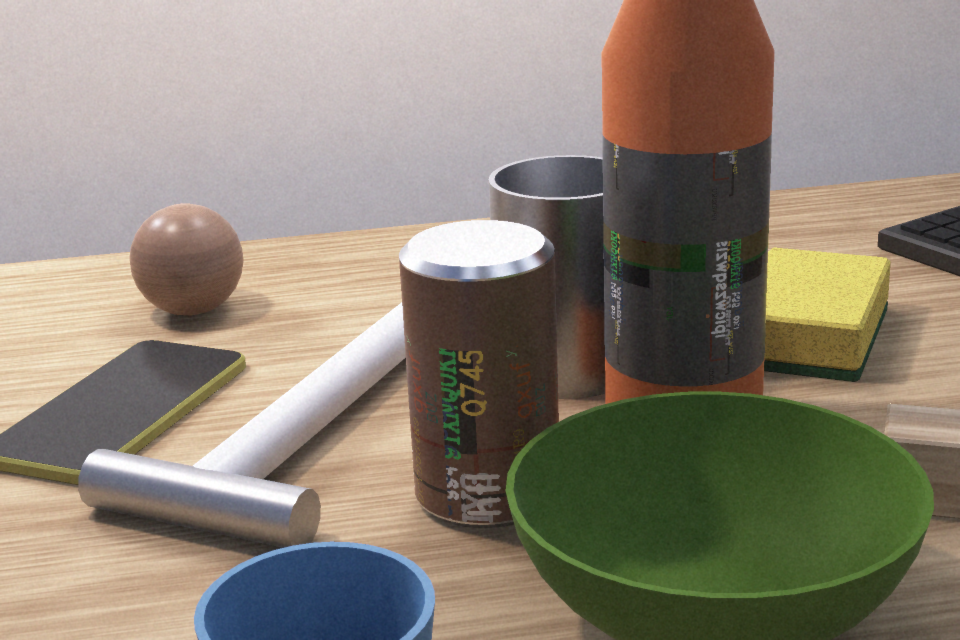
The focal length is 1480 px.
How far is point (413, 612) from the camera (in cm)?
46.5
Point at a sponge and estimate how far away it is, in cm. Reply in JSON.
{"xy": [823, 312], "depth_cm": 77.4}
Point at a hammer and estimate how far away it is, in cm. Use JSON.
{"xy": [248, 456], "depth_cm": 67.4}
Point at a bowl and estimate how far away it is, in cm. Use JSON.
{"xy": [719, 516], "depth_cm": 62.5}
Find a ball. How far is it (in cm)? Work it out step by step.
Pixel: (186, 259)
Edge pixels: (134, 280), (238, 239)
Size in pixels = √((238 - 134)² + (280 - 239)²) = 112 px
Actual size ≈ 6.5 cm
Distance = focal length × actual size / size in pixels = 1480 × 6.5 / 112 = 85.9 cm
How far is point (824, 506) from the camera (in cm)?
60.8
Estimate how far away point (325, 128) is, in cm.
114.5
